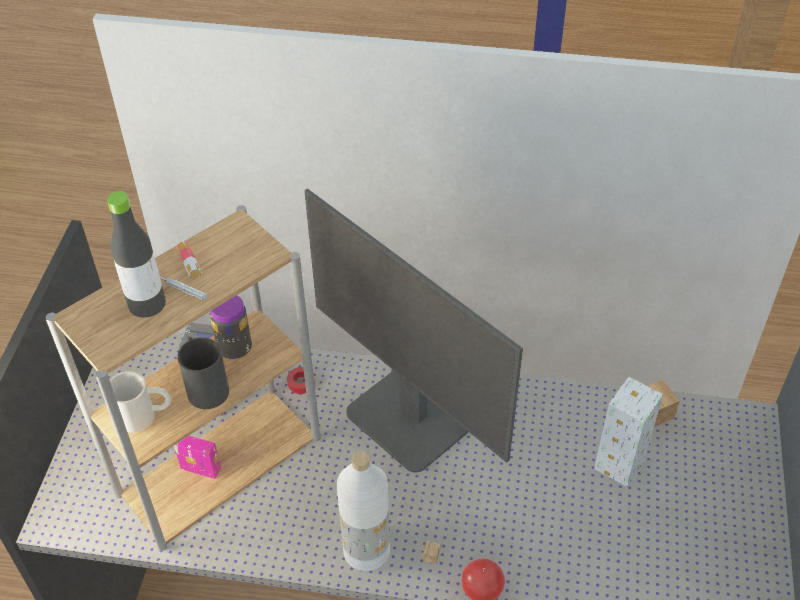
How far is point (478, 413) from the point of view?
6.488 ft

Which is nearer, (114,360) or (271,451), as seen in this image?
(114,360)

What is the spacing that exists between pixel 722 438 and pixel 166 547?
1122 millimetres

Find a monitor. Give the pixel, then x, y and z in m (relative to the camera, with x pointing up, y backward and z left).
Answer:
(413,346), at (-0.087, -2.025, -0.025)

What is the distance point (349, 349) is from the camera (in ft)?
9.38

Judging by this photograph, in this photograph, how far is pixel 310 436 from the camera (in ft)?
7.22

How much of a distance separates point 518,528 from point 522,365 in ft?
2.56

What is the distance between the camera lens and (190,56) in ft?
7.27

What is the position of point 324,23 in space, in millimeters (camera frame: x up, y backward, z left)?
(1147, -4493, 313)

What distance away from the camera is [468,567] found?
194.9 cm

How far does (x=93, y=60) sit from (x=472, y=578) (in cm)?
312.5

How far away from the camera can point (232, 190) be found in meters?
2.49

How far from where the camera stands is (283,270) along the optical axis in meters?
2.67

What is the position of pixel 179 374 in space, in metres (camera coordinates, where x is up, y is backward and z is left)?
(-0.136, -1.978, 0.403)

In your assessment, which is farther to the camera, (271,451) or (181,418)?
(271,451)

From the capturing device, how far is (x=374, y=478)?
1.83m

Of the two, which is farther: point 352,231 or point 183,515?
point 183,515

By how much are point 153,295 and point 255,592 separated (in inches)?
53.25
